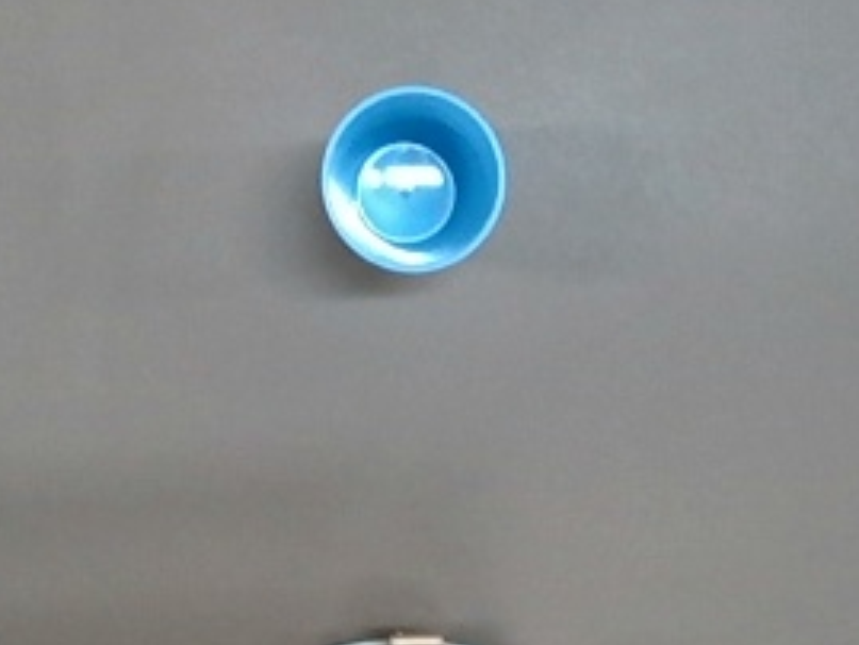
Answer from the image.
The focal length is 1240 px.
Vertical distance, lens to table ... 661 millimeters
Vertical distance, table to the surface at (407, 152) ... 18 millimeters
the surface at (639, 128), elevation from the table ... 0 millimeters
